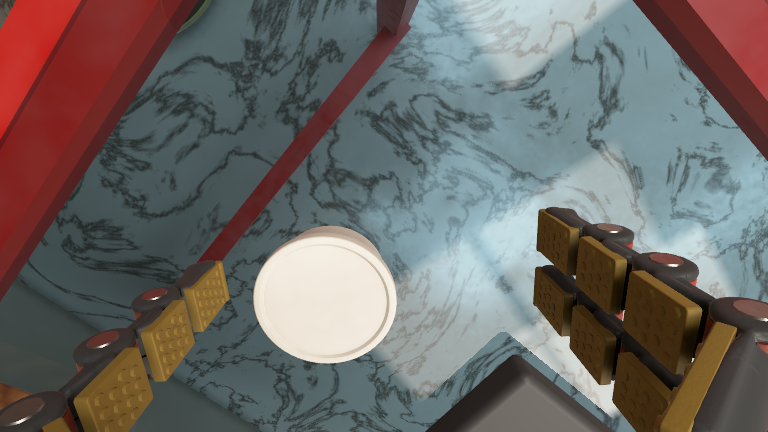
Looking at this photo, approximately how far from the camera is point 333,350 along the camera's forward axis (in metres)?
0.285

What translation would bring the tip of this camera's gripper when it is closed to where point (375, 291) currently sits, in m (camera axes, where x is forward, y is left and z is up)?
(0.104, 0.005, -0.030)

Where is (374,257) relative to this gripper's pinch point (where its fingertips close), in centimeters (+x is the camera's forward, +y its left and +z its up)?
(9.5, 0.5, -0.6)

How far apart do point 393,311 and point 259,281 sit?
3.74 inches

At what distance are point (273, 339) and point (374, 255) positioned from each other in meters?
0.097

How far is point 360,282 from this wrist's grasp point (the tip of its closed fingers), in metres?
0.106

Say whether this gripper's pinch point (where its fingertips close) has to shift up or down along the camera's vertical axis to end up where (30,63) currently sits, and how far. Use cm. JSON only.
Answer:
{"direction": "up", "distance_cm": 12.8}

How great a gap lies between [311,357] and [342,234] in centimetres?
9.3

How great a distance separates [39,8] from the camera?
10.17 inches

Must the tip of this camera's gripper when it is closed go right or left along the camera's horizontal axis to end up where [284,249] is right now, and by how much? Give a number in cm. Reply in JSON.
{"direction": "left", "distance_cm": 6.5}

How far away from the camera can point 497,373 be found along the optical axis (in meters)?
0.333

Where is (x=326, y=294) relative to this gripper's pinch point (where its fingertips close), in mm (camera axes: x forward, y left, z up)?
(104, 39, -33)

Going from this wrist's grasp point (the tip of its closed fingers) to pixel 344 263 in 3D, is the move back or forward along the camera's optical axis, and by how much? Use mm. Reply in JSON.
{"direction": "forward", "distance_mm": 97}

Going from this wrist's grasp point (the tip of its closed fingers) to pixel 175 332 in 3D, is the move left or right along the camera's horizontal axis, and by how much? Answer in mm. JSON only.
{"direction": "left", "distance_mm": 66}

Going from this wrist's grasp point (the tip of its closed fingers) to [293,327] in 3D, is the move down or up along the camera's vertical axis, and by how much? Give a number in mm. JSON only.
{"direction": "down", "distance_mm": 58}

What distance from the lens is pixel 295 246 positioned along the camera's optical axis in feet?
0.848

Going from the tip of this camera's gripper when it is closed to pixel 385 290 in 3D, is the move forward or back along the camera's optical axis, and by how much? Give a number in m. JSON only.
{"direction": "forward", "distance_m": 0.104}

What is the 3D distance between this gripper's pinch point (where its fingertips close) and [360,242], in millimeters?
99

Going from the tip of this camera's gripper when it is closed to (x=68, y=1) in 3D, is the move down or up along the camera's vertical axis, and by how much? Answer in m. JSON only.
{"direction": "up", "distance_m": 0.164}

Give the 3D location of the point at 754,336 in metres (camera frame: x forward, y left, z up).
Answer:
(0.077, -0.073, -0.024)
